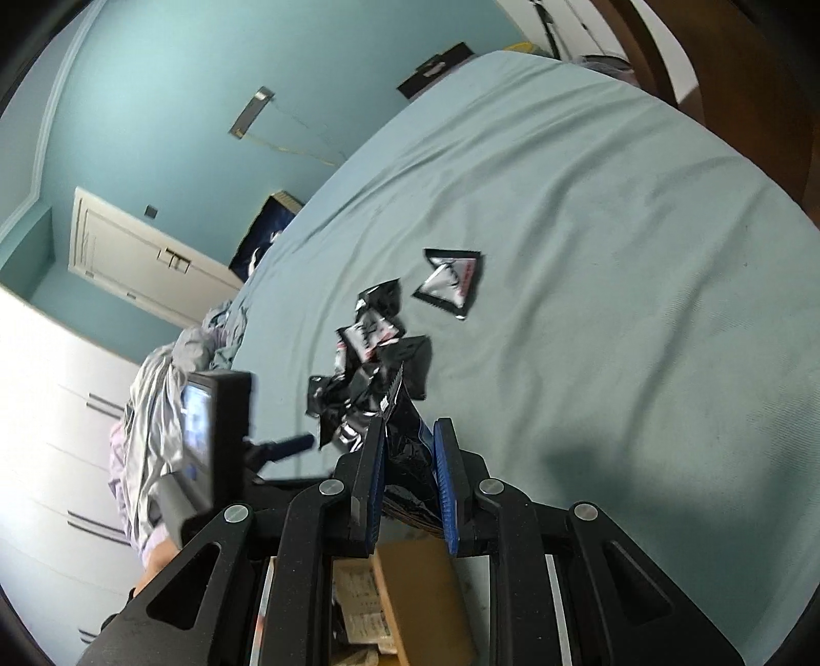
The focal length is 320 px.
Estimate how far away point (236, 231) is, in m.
1.744
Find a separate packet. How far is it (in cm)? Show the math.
Pixel: (451, 282)
Edge pixels: (440, 309), (455, 250)
Span in the image = √((455 − 440)² + (309 − 250)²) = 61 px
Real span ≈ 5.9 cm
Depth = focal length × real span ÷ span in the image = 320 × 5.9 ÷ 61 = 31.0 cm
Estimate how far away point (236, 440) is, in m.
0.153
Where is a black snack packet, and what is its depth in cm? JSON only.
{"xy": [405, 436], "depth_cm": 12.3}
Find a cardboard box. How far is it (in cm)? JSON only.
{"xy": [426, 600], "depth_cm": 16.8}
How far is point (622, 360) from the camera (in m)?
0.178
